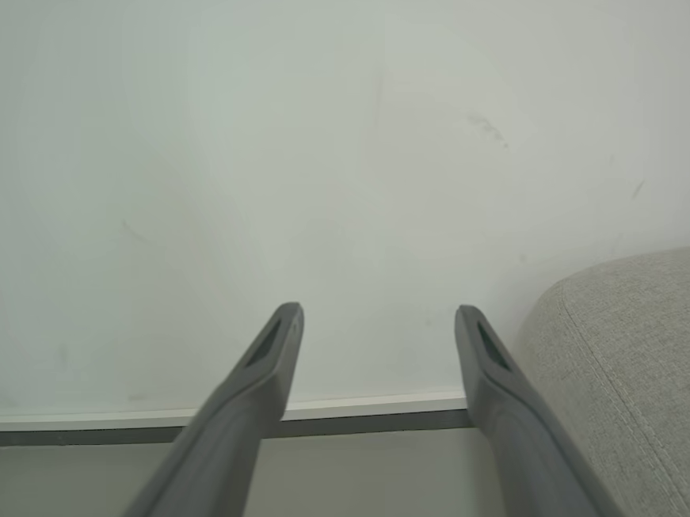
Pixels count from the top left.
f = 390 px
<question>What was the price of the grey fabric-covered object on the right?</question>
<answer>The photo cannot show its price.</answer>
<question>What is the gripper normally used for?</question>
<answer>It is normally used for grasping and holding objects.</answer>
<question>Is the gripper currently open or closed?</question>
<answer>The gripper is open.</answer>
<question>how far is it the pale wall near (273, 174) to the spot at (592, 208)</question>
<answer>350 mm</answer>
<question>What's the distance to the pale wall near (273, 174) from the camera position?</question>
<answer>442 mm</answer>
